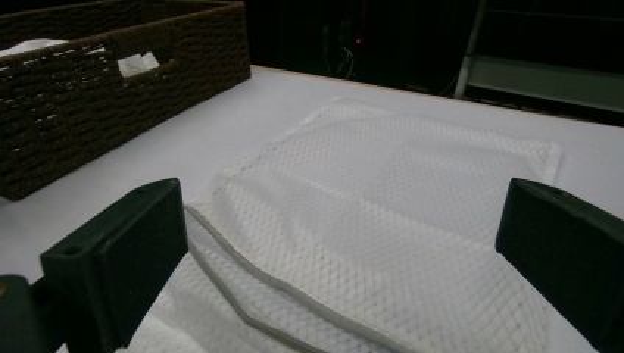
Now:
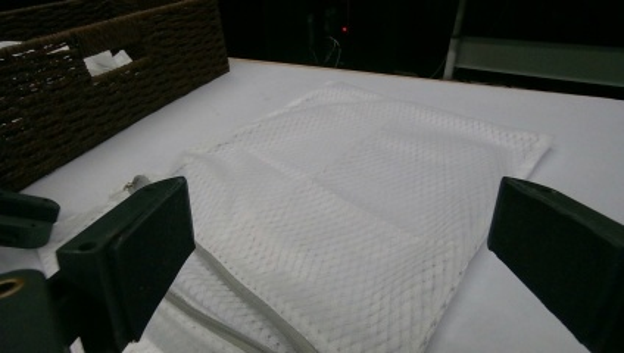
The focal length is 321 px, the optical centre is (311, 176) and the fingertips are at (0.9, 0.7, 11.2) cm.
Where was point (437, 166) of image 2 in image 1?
[474, 177]
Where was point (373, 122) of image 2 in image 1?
[394, 138]
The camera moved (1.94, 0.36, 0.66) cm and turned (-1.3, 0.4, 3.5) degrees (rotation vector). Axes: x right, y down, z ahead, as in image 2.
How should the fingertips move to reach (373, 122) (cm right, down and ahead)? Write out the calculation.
In image 1: (394, 138)
Lens distortion: small
With the camera's turn undone = (394, 138) rotated by (1.3, -0.4, -3.5) degrees = (389, 126)
Shift in x = 389 − 373 = 16 px
Pixels from centre = 389 − 311 = 78 px
Depth = (focal length × move right − pixels from centre × move ahead) / shift = (321 × 1.94 − 78 × 0.66) / 16 = (622.74 − 51.48) / 16 = 571.26 / 16 = 35.7 cm
Right of the camera = (x − centre x) × depth / focal length = (373 − 311) × 35.7 / 321 = 6.9 cm
Down from the camera = (y − centre y) × depth / focal length = (122 − 176) × 35.7 / 321 = -6.0 cm
From the fingertips = (right, down, depth) − fingertips = (6.9, -6.0, 35.7) − (0.9, 0.7, 11.2) = (6.0, -6.7, 24.5) cm
Between the fingers? no
